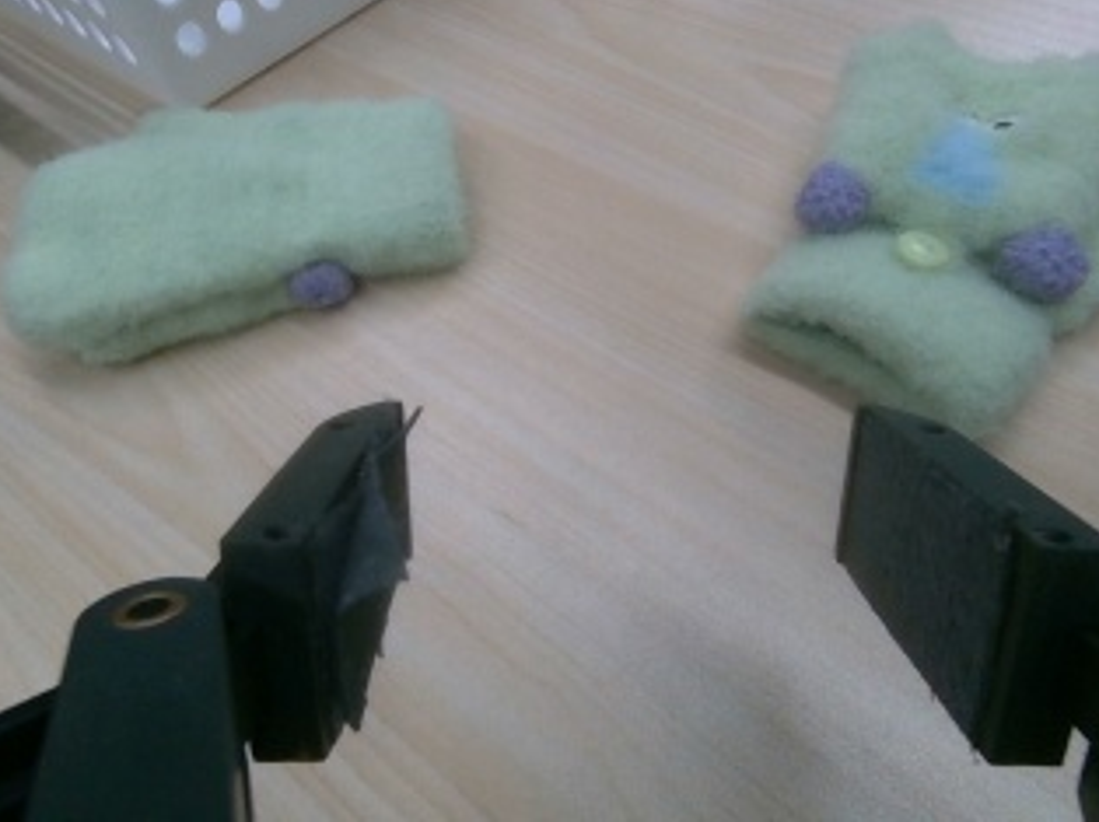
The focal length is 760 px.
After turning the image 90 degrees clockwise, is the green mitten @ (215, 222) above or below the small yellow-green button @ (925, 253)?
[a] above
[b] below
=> [a]
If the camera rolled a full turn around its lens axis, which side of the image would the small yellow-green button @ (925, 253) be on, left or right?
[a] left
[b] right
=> [b]
